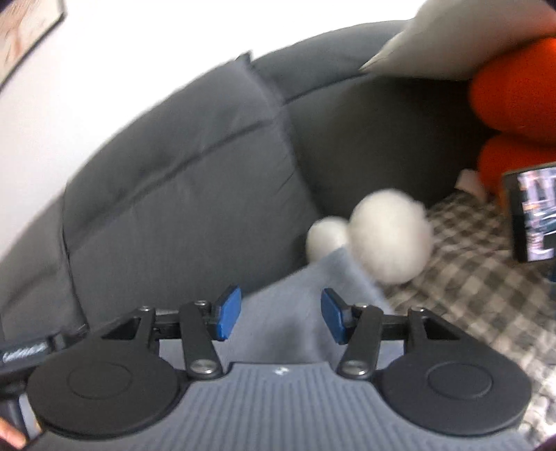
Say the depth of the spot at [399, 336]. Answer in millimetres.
82 mm.
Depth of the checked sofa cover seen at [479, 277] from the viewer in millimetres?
199 mm.
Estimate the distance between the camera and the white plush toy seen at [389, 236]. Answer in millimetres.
247 mm.
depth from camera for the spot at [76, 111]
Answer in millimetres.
481 mm.
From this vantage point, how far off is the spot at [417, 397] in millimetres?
41 mm.
